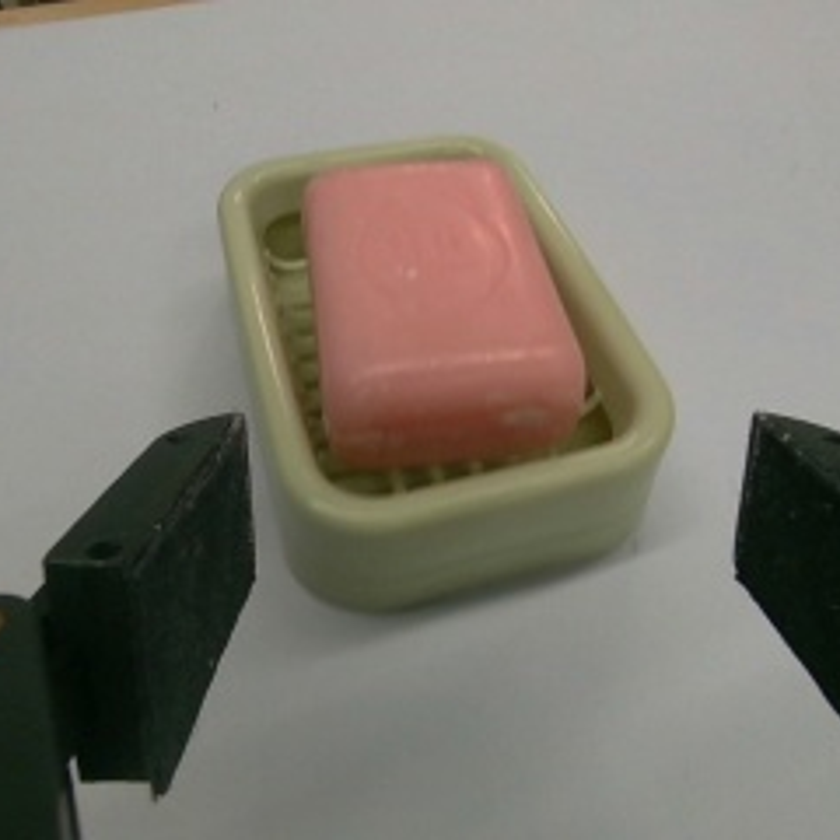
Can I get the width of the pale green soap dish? Side to side, the width of the pale green soap dish is about 3 inches.
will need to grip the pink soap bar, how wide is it The pink soap bar measures 2 inches across.
